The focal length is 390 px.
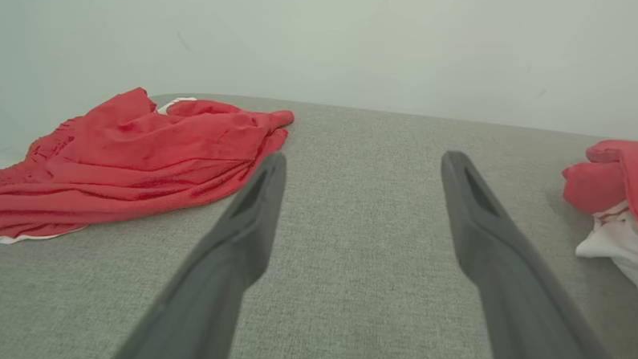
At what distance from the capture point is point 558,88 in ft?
1.90

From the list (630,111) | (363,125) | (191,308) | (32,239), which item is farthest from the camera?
(630,111)

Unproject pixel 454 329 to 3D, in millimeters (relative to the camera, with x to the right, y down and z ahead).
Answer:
(78, 86, 220)

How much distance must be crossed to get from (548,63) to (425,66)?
191 mm

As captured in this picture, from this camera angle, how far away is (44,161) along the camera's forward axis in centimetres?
33.0

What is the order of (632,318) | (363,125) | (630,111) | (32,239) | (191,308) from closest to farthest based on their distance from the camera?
1. (191,308)
2. (632,318)
3. (32,239)
4. (363,125)
5. (630,111)

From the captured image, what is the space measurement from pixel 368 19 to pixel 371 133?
0.25m

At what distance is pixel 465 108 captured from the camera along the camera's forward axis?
61.7 centimetres

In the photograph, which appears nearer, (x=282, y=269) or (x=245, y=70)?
(x=282, y=269)

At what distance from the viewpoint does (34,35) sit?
65.2 centimetres

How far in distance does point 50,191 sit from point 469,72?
54.9 centimetres

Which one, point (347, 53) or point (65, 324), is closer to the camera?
point (65, 324)

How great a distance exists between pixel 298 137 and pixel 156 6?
0.38m

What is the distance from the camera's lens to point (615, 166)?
0.811ft

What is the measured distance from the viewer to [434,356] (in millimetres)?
209

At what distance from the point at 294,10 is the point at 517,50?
0.35m

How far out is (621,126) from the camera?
0.59 meters

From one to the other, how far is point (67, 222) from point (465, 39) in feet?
1.77

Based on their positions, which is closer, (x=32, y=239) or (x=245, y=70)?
(x=32, y=239)

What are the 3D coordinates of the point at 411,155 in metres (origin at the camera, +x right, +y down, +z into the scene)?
(0.089, -0.023, 0.369)

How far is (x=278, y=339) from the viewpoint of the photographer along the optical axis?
21.9cm

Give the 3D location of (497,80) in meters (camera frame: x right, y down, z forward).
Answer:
(0.284, -0.157, 0.587)

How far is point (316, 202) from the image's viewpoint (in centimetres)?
30.7
